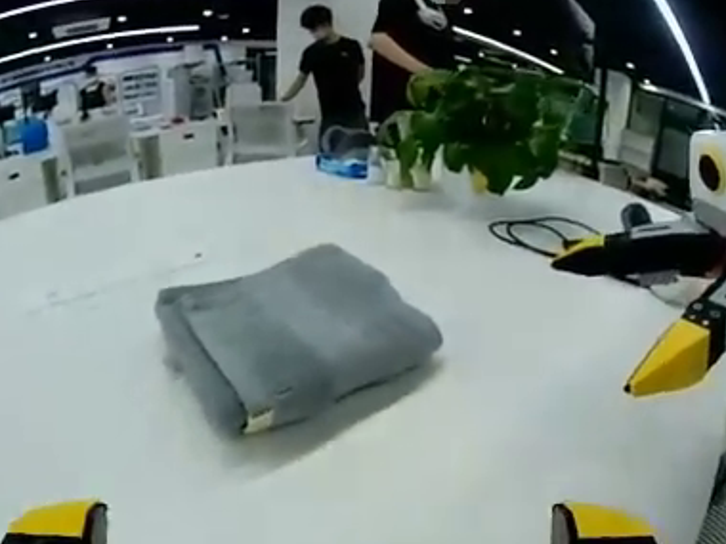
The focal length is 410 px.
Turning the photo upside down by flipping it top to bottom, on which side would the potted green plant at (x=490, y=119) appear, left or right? Right
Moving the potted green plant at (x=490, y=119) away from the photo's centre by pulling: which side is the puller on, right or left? Right
